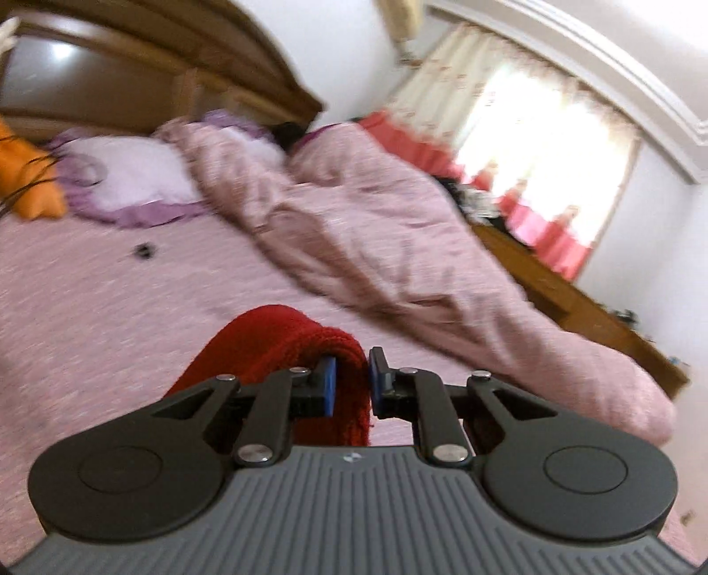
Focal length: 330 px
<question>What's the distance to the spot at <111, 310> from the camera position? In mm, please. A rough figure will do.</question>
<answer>318 millimetres</answer>
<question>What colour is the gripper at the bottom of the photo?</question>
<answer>Black and dark grey.</answer>
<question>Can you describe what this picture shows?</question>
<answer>A dark gripper is in front of a piece of soft red fabric on a bed with a rumpled cover and pillows, with a curtained window in the background.</answer>
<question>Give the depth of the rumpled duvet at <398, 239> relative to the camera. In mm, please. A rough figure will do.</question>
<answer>775 millimetres</answer>
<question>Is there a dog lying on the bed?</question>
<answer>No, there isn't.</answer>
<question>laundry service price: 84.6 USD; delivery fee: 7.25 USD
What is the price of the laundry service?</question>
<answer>84.6 USD</answer>
